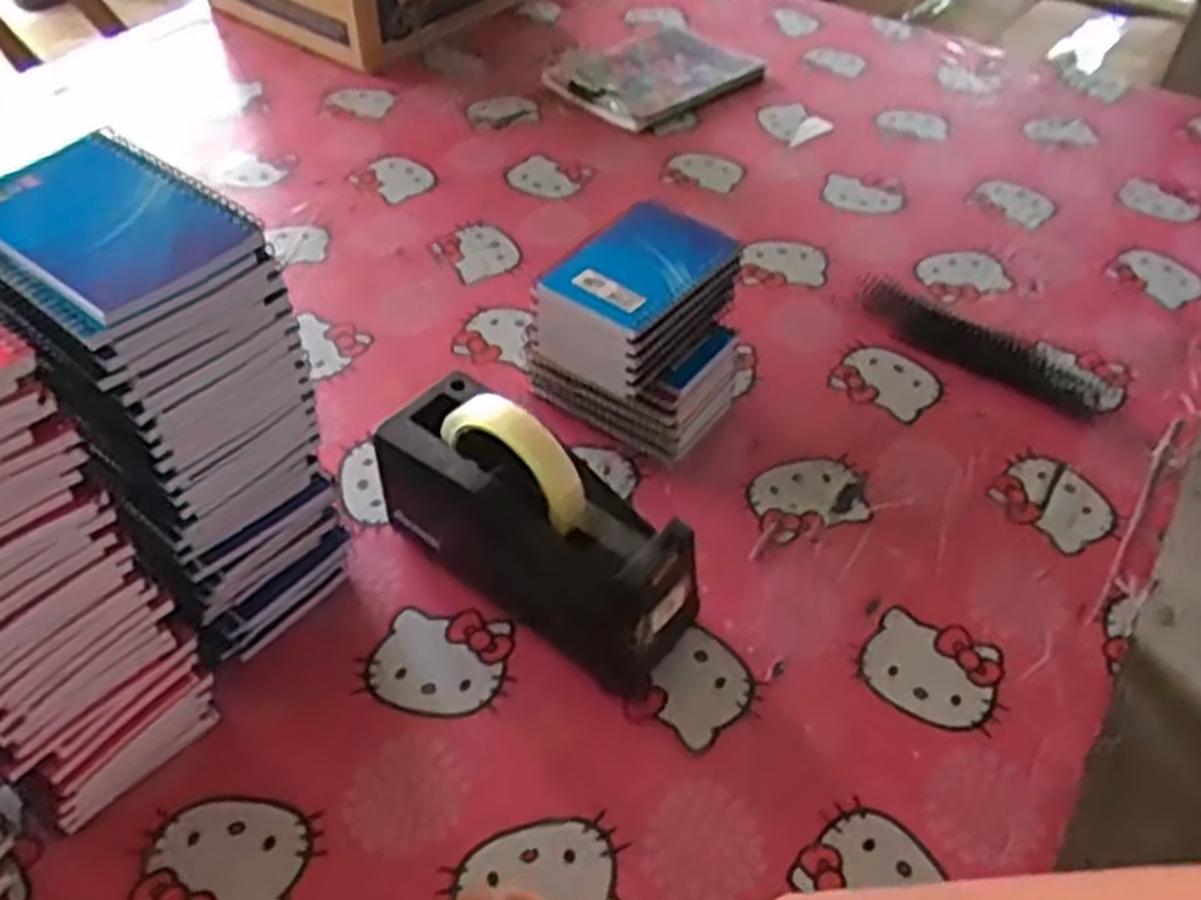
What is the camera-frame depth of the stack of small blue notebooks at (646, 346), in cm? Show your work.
Opposite edges: (652, 201), (654, 457)
Physical span across the line of sight: about 18.6 cm
Span in the image = sqrt((654 - 652)^2 + (457 - 201)^2) = 256 px
Focal length: about 980 px
Distance = focal length * physical span / span in the image = 980 * 18.6 / 256 = 71.2 cm
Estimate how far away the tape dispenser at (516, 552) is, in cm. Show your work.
Opposite edges: (379, 425), (684, 632)
Physical span across the line of sight: about 22.1 cm
Span in the image = sqrt((684 - 379)^2 + (632 - 425)^2) = 369 px
Distance = focal length * physical span / span in the image = 980 * 22.1 / 369 = 58.7 cm
